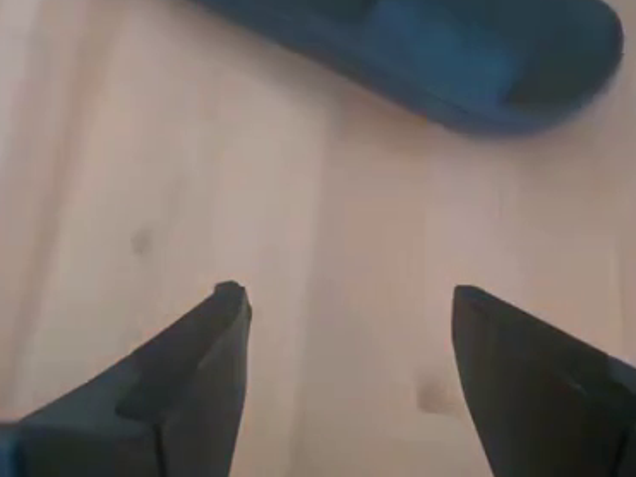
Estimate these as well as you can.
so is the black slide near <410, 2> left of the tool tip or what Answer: No
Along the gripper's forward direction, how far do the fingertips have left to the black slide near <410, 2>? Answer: The black slide near <410, 2>: 0.121 metres.
